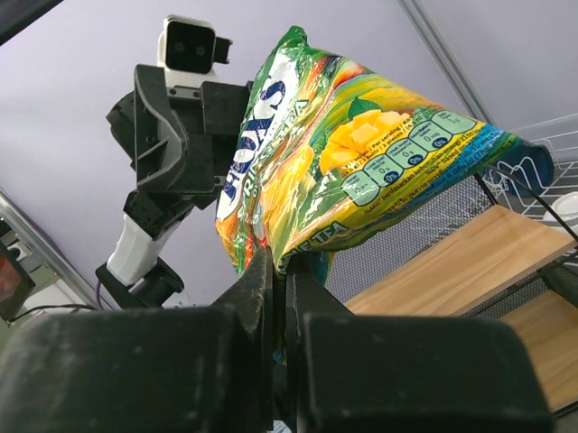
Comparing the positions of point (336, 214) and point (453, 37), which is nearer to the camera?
point (336, 214)

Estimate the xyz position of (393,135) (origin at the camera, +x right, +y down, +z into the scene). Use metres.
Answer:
(0.032, -0.025, 0.111)

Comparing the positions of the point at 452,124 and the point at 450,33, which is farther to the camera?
the point at 450,33

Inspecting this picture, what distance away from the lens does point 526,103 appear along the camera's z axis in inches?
30.03

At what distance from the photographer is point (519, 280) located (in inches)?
13.20

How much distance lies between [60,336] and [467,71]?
99.6 centimetres

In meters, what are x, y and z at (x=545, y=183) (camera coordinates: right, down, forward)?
(0.489, -0.062, 0.670)

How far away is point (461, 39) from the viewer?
0.797 metres

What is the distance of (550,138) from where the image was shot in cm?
70.9

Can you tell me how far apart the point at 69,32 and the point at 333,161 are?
34.52 inches

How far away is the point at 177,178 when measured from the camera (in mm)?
240

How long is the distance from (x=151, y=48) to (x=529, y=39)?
77.0cm

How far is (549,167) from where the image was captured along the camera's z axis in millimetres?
645

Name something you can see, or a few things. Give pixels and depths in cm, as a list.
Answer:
- bag [361,171]: 11.0 cm

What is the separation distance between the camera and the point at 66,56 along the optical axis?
0.750m

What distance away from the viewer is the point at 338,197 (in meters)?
0.110

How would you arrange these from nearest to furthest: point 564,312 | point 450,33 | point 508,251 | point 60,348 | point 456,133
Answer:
point 60,348 → point 456,133 → point 508,251 → point 564,312 → point 450,33

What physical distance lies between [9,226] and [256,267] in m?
0.837
